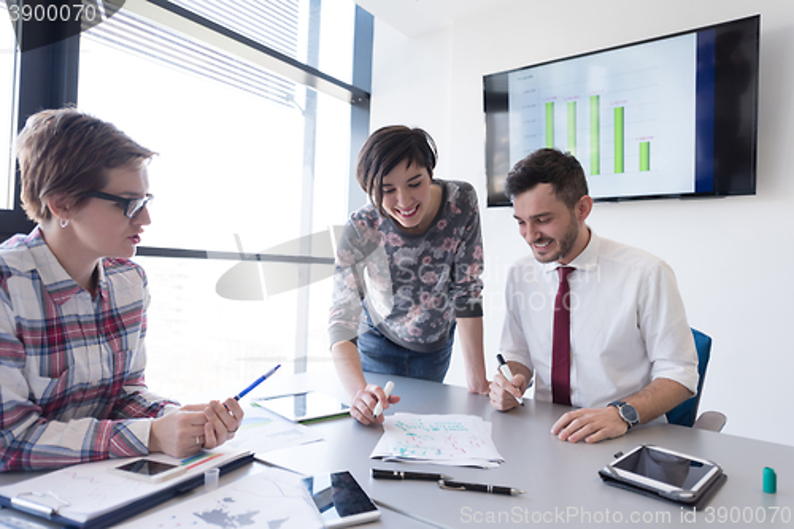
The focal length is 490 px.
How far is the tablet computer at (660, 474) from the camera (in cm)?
89.9
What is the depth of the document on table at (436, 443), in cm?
109.1
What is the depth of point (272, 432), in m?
1.11
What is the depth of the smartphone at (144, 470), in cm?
83.9
